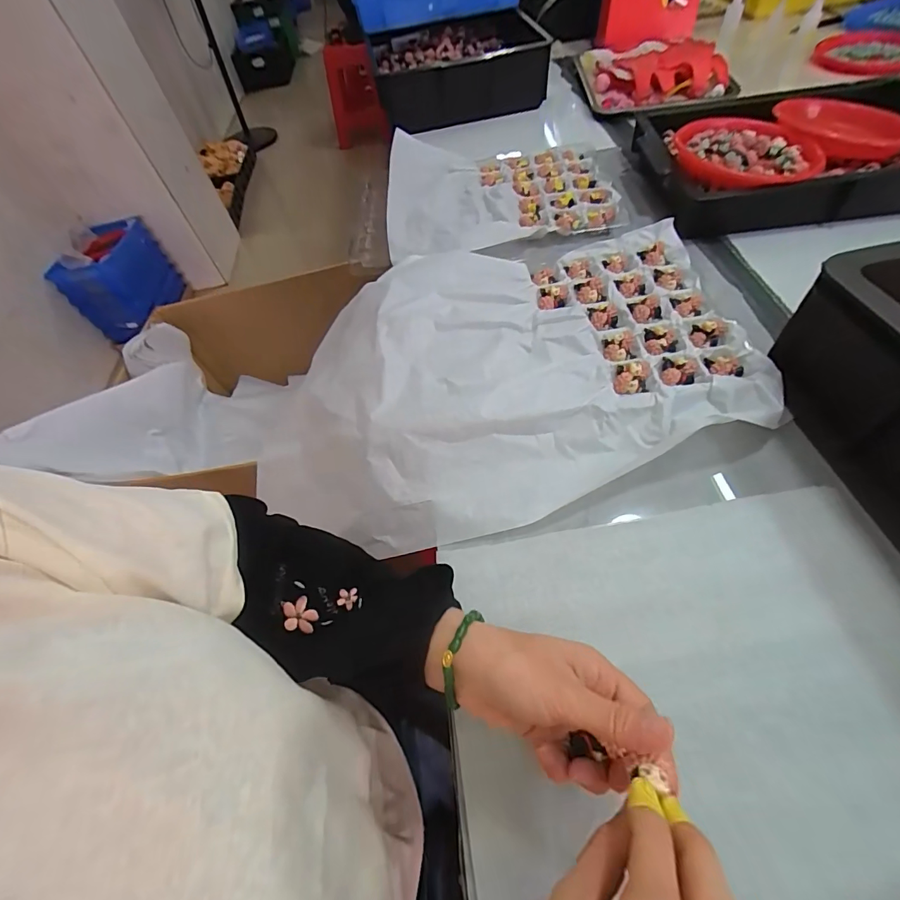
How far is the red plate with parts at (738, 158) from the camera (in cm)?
57.4
